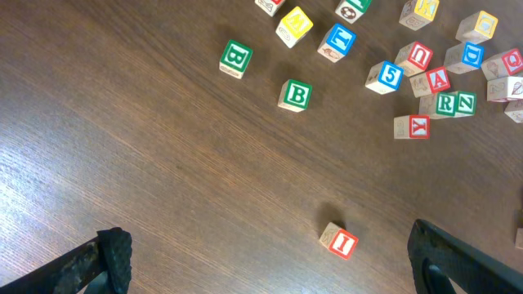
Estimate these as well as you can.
### To approach the red-faced cube seen at (338,241) from the side facing the yellow-faced cube seen at (476,28), do I come in from the right or left, in the camera view?
right

### If you traced a finger across the picture starting from its right side, would it hit the yellow-faced cube seen at (476,28) after the red-faced cube seen at (338,241)?
no

